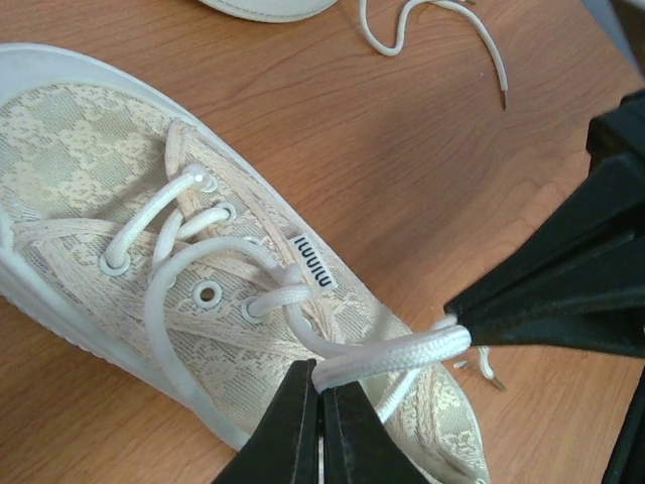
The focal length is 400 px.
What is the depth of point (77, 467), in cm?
14.1
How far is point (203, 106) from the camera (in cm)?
21.2
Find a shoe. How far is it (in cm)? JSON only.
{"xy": [148, 247], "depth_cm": 12.7}
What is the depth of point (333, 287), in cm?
14.4
